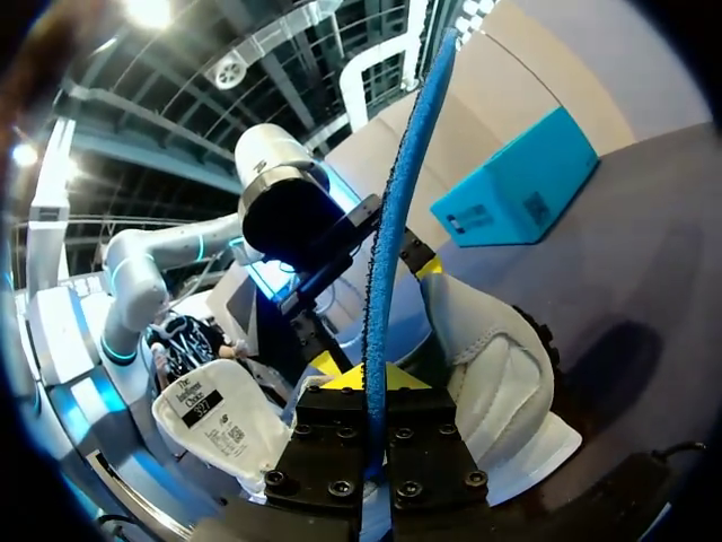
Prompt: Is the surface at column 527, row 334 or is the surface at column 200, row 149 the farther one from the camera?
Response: surface at column 200, row 149

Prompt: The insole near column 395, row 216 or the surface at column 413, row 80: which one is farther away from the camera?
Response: surface at column 413, row 80

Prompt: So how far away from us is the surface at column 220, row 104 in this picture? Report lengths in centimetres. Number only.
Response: 263

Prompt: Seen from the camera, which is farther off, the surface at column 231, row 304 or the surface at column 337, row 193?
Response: surface at column 231, row 304

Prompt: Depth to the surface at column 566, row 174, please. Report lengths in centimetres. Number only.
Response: 29

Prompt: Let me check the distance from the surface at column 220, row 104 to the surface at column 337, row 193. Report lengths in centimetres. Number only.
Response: 347

